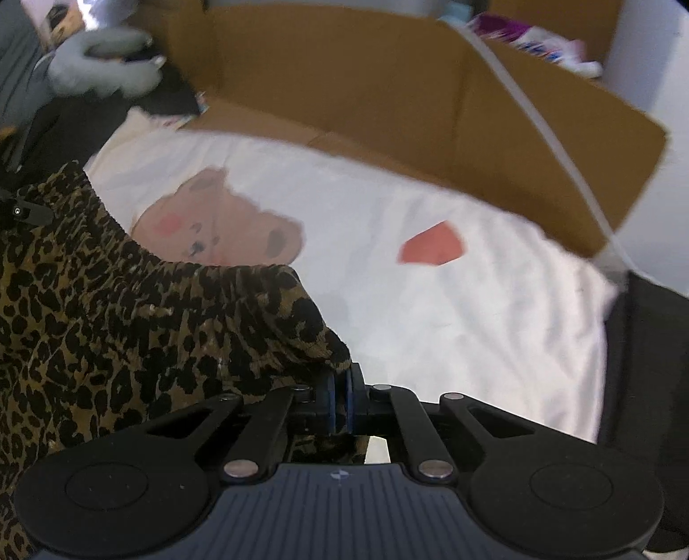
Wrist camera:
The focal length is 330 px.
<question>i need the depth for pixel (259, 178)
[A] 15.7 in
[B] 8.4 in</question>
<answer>[A] 15.7 in</answer>
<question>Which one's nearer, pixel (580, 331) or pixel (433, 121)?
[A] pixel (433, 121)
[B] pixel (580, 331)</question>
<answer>[B] pixel (580, 331)</answer>
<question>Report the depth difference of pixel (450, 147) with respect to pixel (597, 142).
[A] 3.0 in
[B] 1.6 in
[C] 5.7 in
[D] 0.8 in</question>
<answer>[C] 5.7 in</answer>
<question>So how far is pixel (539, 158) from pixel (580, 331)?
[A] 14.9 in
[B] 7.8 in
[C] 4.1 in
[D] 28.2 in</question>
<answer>[B] 7.8 in</answer>
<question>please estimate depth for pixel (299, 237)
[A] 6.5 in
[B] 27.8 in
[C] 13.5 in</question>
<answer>[C] 13.5 in</answer>
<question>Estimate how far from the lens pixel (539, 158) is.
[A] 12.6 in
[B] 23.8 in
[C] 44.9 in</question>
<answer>[A] 12.6 in</answer>
